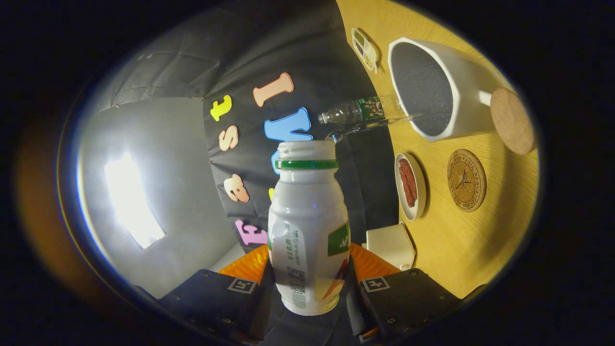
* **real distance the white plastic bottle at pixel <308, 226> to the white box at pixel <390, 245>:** 14 inches
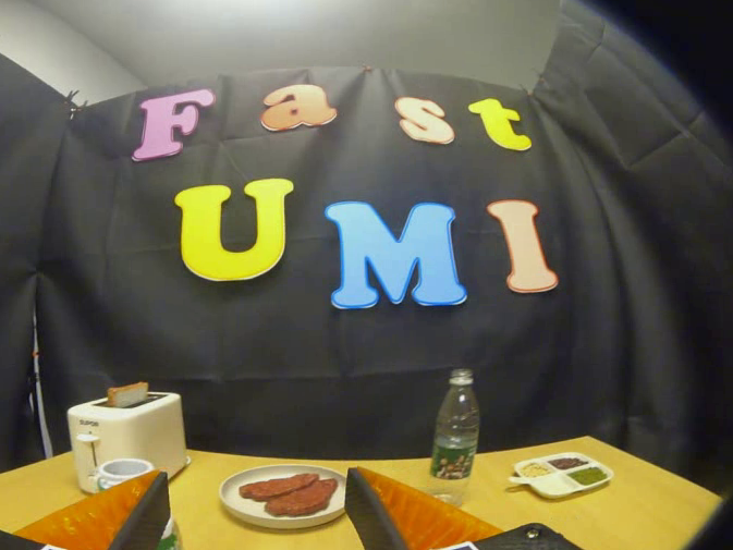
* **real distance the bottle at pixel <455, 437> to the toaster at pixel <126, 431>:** 16 inches
